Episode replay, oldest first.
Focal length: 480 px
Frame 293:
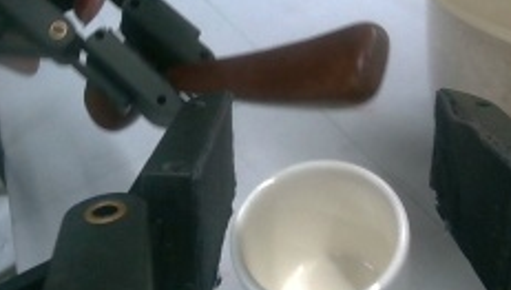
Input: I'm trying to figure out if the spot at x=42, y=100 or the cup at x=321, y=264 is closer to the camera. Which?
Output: cup at x=321, y=264
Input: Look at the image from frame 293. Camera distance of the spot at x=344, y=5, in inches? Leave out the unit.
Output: 15.9
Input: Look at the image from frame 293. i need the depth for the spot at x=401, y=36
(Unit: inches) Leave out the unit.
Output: 13.9
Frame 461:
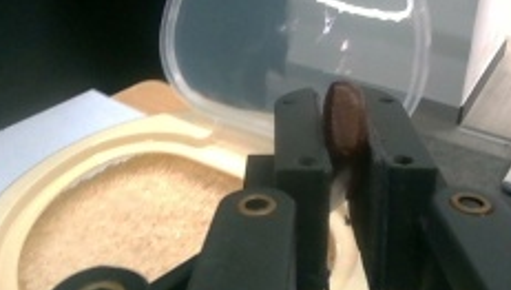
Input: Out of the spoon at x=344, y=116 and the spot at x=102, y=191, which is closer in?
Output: spoon at x=344, y=116
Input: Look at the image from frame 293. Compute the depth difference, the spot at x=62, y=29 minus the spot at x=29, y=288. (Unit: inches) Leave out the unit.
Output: 3.1
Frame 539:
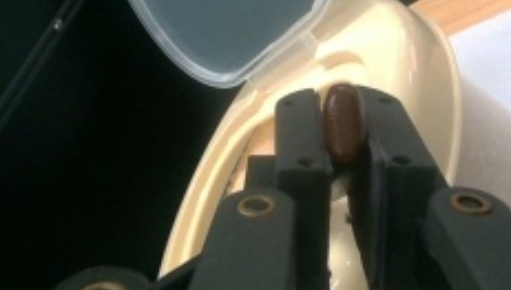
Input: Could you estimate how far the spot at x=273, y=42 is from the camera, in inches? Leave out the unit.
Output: 9.7
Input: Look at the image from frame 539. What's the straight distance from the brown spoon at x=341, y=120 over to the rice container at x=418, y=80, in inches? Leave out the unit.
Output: 2.8
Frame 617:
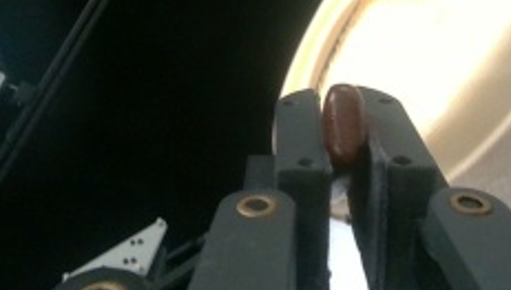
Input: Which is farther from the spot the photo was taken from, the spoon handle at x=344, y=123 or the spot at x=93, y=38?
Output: spot at x=93, y=38
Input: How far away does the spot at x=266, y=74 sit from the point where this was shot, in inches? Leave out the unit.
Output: 52.8
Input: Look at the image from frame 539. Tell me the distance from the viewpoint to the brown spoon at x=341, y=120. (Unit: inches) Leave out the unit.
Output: 3.7
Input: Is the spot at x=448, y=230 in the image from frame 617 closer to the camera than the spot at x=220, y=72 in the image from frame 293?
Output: Yes.
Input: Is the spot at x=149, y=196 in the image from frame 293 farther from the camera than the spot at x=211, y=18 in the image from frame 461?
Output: No.
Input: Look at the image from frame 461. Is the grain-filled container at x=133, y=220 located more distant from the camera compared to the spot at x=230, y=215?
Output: Yes.
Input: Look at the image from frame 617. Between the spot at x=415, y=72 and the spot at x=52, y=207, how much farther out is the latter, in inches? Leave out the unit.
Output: 37.5
